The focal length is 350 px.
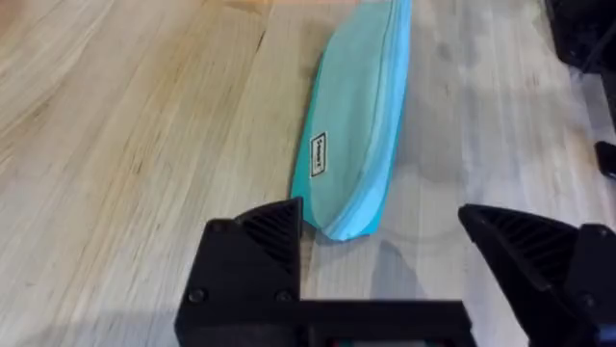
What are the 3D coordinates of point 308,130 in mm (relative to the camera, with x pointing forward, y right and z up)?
(294, 3, 39)

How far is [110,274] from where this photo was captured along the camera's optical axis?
0.245 metres

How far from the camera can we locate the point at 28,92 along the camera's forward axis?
0.903 ft

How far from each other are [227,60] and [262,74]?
0.035m

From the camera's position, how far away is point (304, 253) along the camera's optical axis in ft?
0.928

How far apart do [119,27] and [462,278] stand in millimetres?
381

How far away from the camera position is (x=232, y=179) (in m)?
0.291

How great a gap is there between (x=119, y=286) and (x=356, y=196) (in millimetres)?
175

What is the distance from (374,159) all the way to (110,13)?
28.2cm

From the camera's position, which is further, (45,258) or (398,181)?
(398,181)

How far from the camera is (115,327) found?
235 mm

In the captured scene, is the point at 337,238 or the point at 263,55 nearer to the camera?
the point at 337,238

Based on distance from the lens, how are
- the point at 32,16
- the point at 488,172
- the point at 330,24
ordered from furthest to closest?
the point at 330,24
the point at 488,172
the point at 32,16

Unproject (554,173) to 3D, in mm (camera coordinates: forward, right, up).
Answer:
(386, 275, 4)

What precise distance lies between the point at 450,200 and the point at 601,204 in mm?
189

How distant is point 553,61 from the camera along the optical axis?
0.470 meters

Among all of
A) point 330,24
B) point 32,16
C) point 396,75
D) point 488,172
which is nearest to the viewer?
point 396,75

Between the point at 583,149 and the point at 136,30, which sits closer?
the point at 136,30

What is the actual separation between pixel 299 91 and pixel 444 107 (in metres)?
0.163

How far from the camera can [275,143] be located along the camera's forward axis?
31.3 centimetres

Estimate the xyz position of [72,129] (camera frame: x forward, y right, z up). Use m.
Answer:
(0.273, -0.181, 0.037)

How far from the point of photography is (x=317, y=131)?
0.871 feet

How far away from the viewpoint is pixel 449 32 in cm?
43.8
